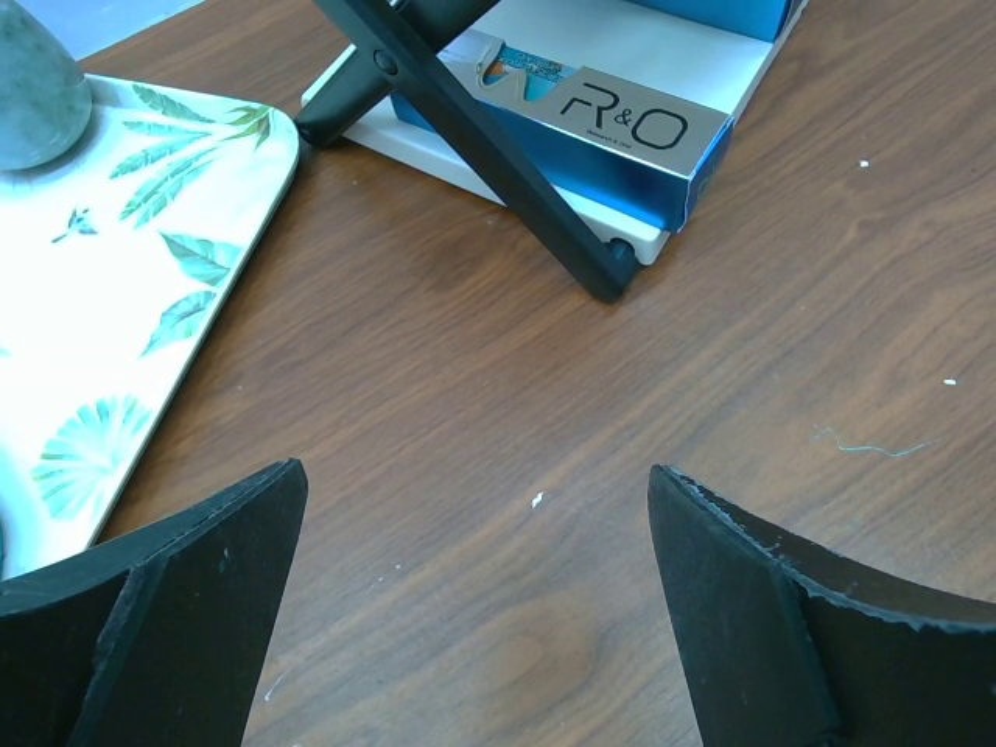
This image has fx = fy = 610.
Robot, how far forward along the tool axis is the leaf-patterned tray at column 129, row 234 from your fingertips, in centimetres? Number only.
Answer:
24.0
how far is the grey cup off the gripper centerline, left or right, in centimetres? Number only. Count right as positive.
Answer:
-27.7
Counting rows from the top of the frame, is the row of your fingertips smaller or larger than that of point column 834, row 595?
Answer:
smaller
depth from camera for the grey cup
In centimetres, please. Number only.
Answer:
37.4
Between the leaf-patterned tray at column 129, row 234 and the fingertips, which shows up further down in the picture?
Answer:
the fingertips
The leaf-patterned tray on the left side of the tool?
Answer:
yes
